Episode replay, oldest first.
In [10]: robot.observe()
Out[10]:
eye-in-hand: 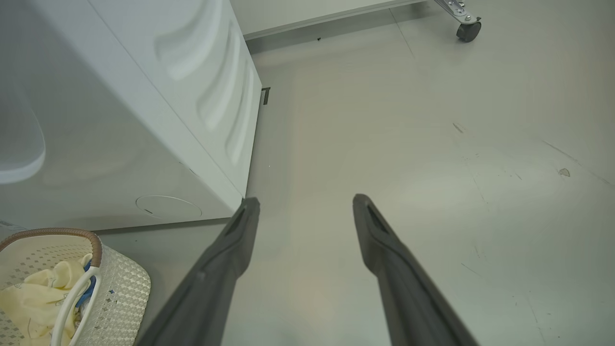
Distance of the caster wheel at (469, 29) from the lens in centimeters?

57.5

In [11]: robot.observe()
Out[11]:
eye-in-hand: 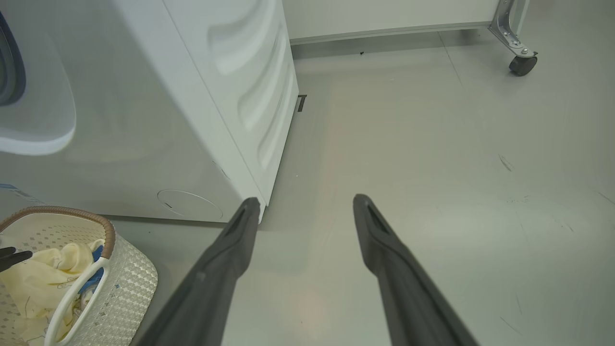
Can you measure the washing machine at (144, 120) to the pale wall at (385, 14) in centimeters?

65.5

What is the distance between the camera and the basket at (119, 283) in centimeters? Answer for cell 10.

34.4

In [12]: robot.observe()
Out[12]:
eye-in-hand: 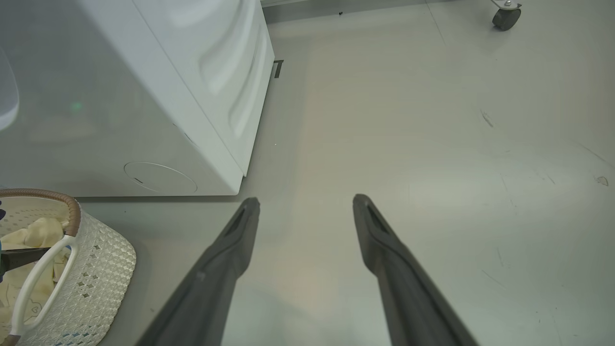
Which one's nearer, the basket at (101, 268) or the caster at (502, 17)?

basket

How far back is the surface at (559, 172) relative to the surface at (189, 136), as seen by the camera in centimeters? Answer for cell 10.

5.7

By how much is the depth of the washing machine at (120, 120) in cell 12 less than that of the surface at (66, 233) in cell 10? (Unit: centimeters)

9.9

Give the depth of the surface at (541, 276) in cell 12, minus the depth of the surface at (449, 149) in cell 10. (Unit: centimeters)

-16.7

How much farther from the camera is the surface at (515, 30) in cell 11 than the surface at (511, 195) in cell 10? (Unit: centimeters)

22.7

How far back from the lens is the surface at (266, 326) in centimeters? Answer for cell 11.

33.2

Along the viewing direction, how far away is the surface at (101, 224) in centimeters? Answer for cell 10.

46.8

